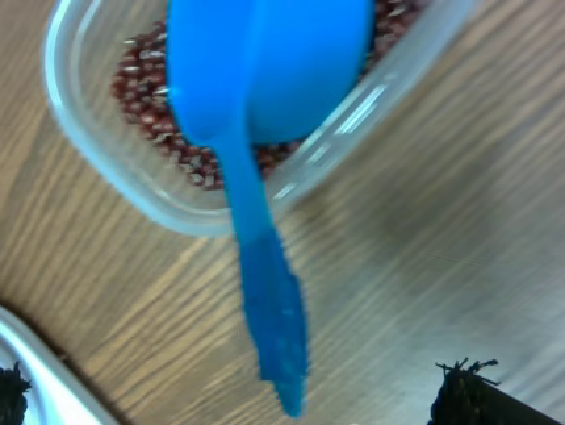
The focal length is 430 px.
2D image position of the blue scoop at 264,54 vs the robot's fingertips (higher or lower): higher
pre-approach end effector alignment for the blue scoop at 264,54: 9 mm right, 67 mm up
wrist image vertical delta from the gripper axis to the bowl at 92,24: 77 mm up
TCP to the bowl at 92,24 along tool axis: 117 mm
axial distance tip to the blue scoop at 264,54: 67 mm
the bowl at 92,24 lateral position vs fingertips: 57 mm left
